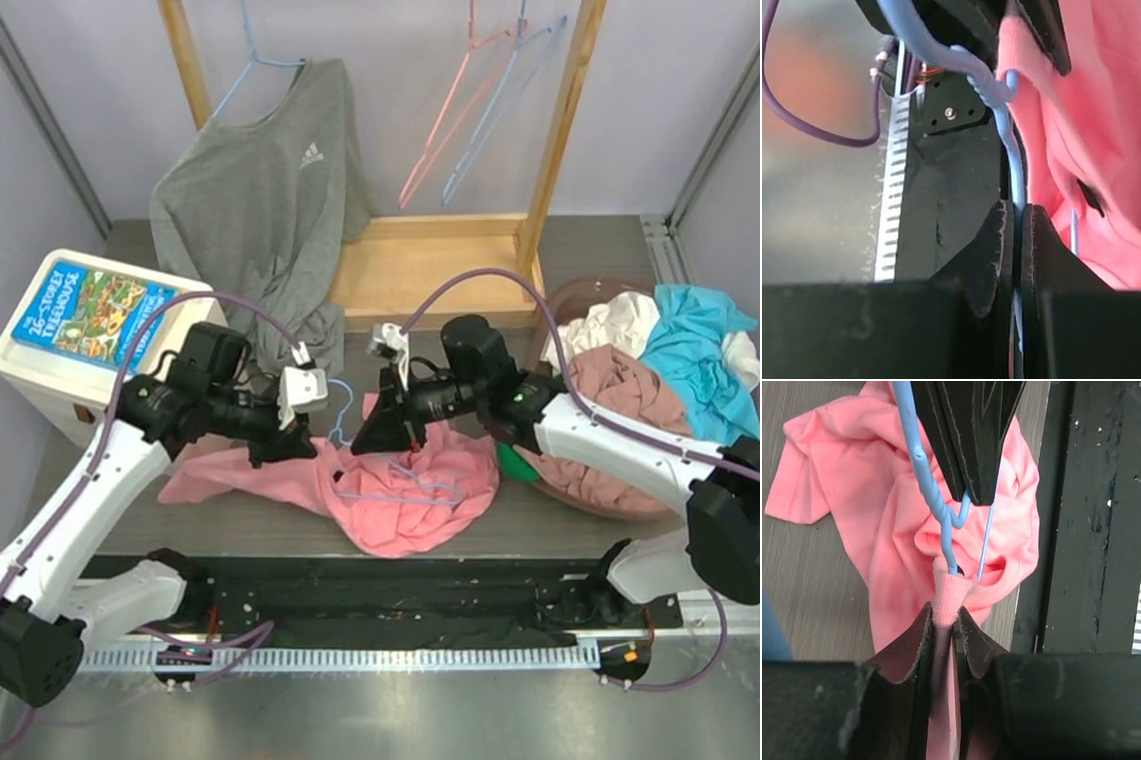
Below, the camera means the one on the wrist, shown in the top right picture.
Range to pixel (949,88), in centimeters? Estimated at 44.8 centimeters.
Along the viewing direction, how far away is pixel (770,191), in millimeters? 575 millimeters.
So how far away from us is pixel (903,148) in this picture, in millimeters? 468 millimeters or so.
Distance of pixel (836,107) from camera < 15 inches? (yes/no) no
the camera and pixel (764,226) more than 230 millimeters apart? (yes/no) yes
